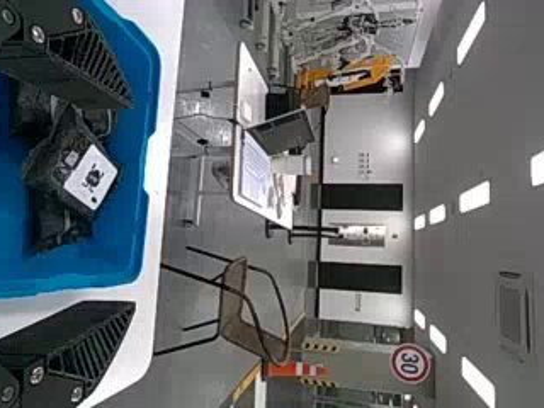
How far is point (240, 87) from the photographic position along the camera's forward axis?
1.326 metres

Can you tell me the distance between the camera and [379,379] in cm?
734.6

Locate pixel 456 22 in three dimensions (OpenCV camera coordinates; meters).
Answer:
(2.989, -2.942, 5.977)

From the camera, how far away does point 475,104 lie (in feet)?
16.831

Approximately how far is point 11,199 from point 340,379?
8.136 m

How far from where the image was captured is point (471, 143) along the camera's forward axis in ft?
17.267

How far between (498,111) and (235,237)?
338.0cm

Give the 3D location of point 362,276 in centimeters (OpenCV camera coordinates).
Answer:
(222.2, 177.2, 908.8)

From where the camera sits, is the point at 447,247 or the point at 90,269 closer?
the point at 90,269

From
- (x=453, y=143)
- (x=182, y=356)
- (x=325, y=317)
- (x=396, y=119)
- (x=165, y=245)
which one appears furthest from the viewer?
(x=325, y=317)

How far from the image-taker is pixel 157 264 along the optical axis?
0.668m

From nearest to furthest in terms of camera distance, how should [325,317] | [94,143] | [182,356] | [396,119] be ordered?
1. [94,143]
2. [182,356]
3. [396,119]
4. [325,317]

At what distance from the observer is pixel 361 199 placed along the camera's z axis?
28.918ft

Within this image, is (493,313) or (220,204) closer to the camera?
(220,204)

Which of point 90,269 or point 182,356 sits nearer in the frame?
point 90,269

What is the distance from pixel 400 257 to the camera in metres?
8.874

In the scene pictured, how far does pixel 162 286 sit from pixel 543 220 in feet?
10.779

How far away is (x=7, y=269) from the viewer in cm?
36.2

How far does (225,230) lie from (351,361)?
563.3 centimetres

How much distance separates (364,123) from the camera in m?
8.483

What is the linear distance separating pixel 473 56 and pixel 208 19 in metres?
4.182

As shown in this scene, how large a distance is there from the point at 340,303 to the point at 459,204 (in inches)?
174.58

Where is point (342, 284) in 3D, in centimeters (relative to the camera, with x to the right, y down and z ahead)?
(174.3, 200.4, 919.4)
